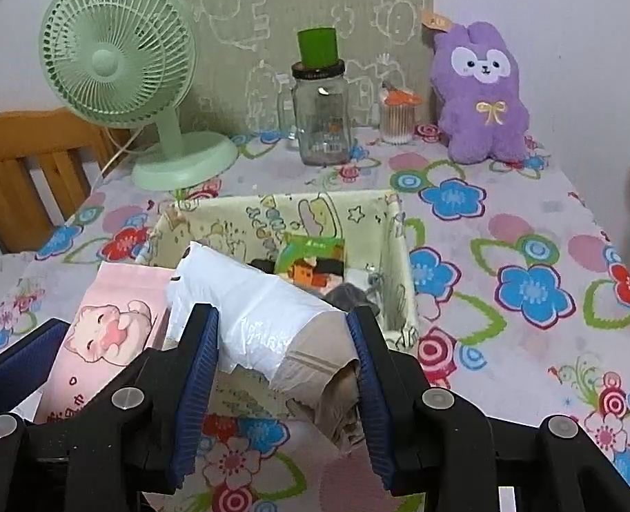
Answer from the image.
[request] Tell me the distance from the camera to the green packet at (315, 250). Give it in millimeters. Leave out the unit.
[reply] 332
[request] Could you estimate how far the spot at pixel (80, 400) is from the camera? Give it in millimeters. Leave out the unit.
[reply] 124
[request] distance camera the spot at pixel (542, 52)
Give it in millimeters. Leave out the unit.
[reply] 572
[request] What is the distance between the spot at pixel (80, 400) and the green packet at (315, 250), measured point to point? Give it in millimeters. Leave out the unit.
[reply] 229
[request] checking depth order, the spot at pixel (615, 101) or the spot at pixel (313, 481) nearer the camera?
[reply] spot at pixel (313, 481)
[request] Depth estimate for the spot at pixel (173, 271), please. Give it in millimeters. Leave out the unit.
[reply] 154
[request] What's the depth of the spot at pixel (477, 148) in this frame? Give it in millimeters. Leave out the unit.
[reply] 533
